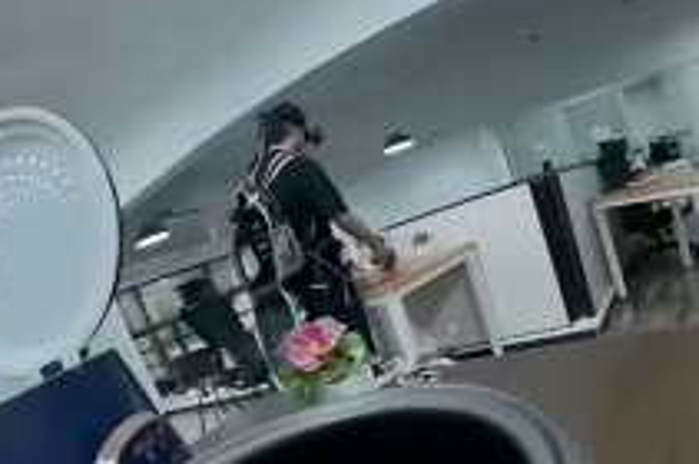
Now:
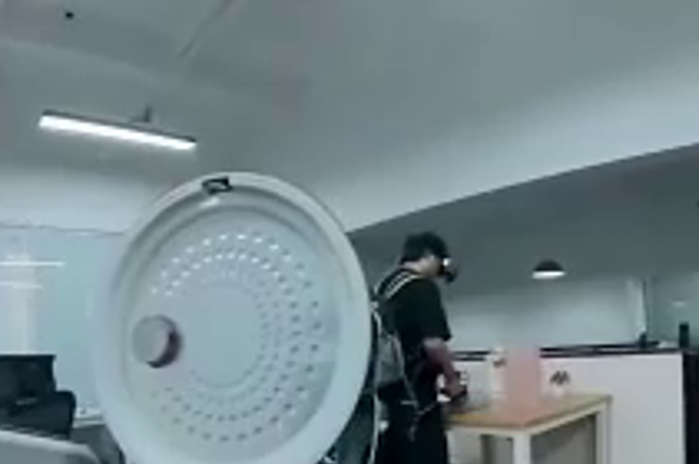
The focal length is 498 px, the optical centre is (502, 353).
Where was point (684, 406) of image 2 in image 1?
[543, 231]
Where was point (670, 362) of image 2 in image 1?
[520, 194]
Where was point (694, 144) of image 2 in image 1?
out of view
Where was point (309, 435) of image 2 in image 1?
[97, 289]
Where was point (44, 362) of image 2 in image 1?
out of view
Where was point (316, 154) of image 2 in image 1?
[120, 94]
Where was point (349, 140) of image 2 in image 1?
[149, 69]
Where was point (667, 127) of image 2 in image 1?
out of view
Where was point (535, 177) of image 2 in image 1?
[343, 49]
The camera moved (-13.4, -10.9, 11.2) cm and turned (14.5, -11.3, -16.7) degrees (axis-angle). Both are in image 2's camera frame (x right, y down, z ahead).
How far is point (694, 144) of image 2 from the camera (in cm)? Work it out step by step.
In image 1: out of view, so can't triangulate
Depth ≈ 253.9 cm
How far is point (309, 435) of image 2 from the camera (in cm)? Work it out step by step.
In image 1: (97, 289)
Lens distortion: too large to triangulate
Depth ≈ 36.1 cm
